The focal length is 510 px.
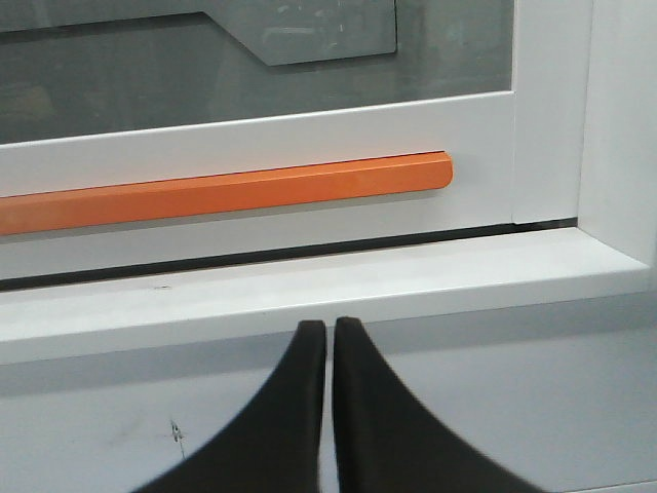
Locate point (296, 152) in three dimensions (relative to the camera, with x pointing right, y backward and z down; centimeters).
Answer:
(-2.7, -37.1, -5.6)

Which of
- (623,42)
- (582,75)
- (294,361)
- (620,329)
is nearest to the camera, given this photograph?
(294,361)

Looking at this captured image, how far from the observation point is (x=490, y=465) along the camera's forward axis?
66 millimetres

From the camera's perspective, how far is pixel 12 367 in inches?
14.10

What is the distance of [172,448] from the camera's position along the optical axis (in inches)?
15.56

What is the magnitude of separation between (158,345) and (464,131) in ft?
0.873

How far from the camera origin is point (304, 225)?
0.392m

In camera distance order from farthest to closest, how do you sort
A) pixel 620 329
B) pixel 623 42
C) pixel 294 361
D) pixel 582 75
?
pixel 620 329 → pixel 582 75 → pixel 623 42 → pixel 294 361

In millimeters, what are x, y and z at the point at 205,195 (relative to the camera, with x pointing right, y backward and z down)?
(-90, -358, -24)

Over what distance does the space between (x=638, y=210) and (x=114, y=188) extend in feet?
1.176

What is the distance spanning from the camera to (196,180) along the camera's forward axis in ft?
1.207

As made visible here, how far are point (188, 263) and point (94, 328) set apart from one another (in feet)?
0.285

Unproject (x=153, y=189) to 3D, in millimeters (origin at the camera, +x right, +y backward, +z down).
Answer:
(-127, -358, -28)

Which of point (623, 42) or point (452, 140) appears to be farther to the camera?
point (452, 140)

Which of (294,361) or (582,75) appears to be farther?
(582,75)

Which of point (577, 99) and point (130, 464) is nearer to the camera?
point (577, 99)

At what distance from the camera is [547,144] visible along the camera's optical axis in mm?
366

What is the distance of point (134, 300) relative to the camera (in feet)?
1.194

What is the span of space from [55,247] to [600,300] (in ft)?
1.327

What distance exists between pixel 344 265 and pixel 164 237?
0.456 feet

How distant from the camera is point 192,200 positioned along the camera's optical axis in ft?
1.177

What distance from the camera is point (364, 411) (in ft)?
0.261

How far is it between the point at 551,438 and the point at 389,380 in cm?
39.5
